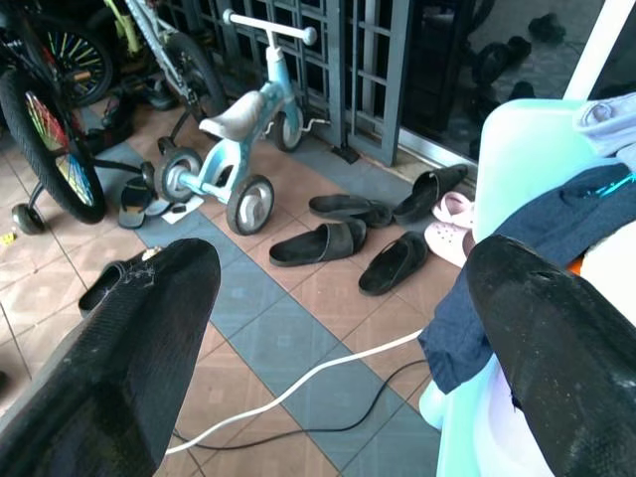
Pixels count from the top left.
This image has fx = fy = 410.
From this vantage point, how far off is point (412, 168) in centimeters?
~129.3 cm
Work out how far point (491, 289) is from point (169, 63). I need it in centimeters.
~147.3 cm
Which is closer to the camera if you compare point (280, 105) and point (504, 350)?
Point (504, 350)
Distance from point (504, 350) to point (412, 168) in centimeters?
~126.0 cm
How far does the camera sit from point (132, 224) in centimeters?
~119.8 cm
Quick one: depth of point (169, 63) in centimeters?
~132.5 cm
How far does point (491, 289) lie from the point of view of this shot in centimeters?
~9.0 cm
